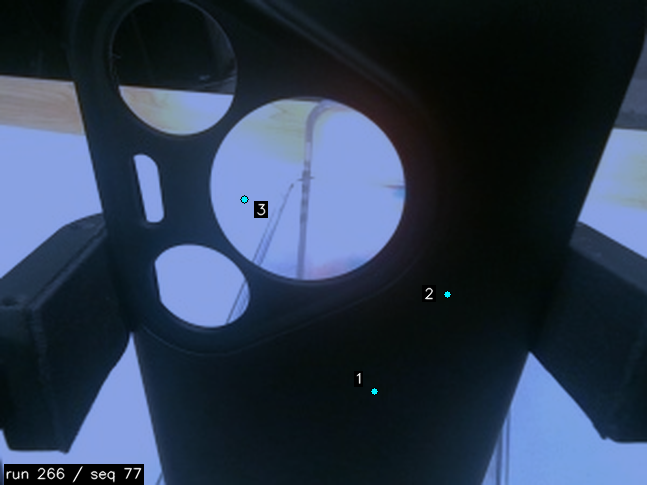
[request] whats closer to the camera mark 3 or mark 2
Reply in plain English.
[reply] Mark 2 is nearer the lens.
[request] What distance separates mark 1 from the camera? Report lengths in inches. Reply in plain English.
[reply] 3.6 inches, roughly.
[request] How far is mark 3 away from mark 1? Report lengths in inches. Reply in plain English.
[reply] About 9.4 inches, straight-line.
